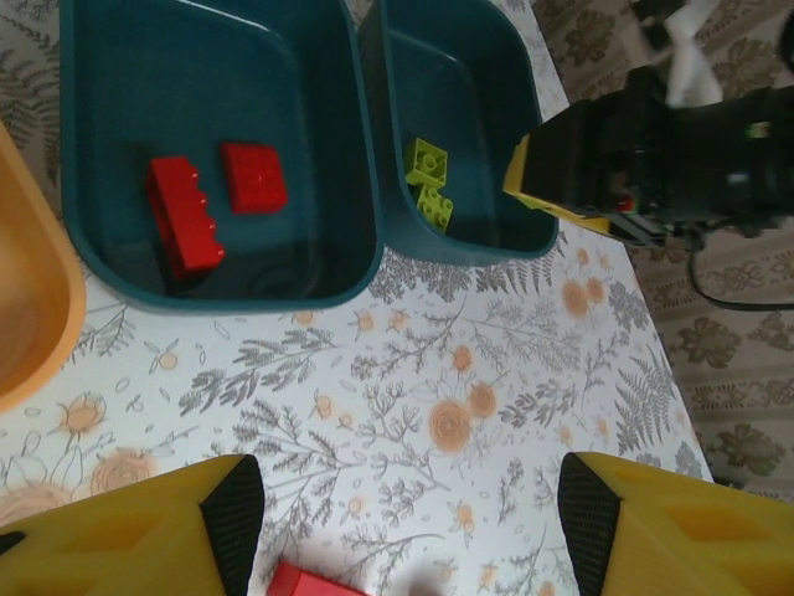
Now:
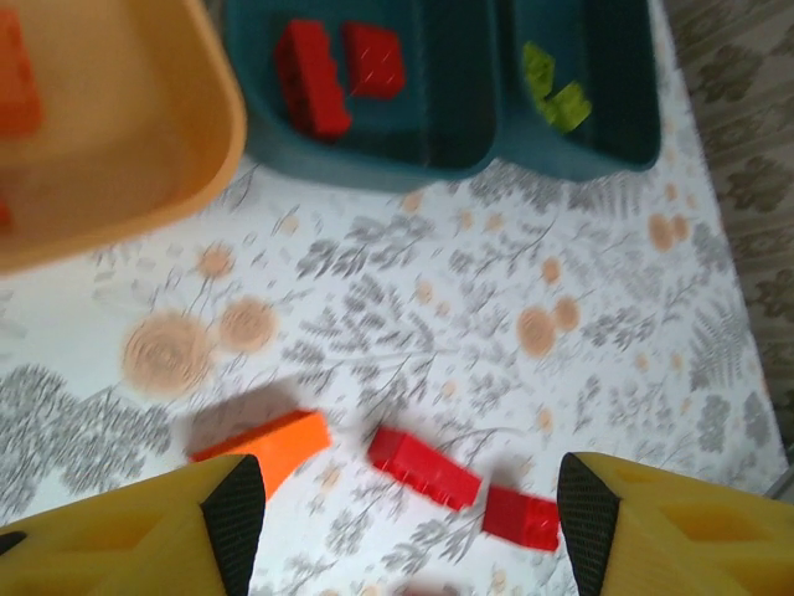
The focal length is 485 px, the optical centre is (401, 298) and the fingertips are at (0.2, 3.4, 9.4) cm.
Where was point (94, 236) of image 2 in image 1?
out of view
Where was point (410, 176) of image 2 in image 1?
[289, 306]
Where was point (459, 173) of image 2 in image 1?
[341, 296]
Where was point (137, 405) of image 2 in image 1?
out of view
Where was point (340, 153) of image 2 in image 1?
[201, 302]
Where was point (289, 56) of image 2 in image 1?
[156, 192]
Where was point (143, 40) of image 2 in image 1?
out of view
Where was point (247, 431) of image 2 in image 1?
out of view
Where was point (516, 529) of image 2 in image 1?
out of view
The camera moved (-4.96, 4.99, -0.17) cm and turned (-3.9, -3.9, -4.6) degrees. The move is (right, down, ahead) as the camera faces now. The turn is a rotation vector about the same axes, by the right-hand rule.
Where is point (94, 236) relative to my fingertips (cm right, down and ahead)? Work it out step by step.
Same point in image 1: out of view, so can't triangulate
Depth by eye ≈ 17.4 cm
Right of the camera = (x - centre x) × depth / focal length = (94 - 401) × 17.4 / 485 = -11.0 cm
Down from the camera = (y - centre y) × depth / focal length = (236 - 298) × 17.4 / 485 = -2.2 cm
Offset = (right, down, depth) - fingertips = (-11.0, -2.2, 17.4) - (0.2, 3.4, 9.4) = (-11.2, -5.6, 8.0) cm
Is that point where the fingertips would close? no
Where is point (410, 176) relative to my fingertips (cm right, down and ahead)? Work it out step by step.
Same point in image 1: (289, 306)
Lens distortion: small
With the camera's turn undone = (289, 306) rotated by (3.9, 3.9, 4.6) degrees = (324, 266)
Shift in y = 266 - 176 = 90 px
Pixels from centre = 266 - 298 = -32 px
Depth = (focal length × move down - pixels from centre × move ahead) / shift = (485 × 4.99 - (-32) × (-0.17)) / 90 = (2420.15 - 5.44) / 90 = 2414.71 / 90 = 26.8 cm
Right of the camera = (x - centre x) × depth / focal length = (410 - 401) × 26.8 / 485 = 0.5 cm
Down from the camera = (y - centre y) × depth / focal length = (176 - 298) × 26.8 / 485 = -6.7 cm
Offset = (right, down, depth) - fingertips = (0.5, -6.7, 26.8) - (0.2, 3.4, 9.4) = (0.3, -10.1, 17.4) cm
Is that point where the fingertips would close? no
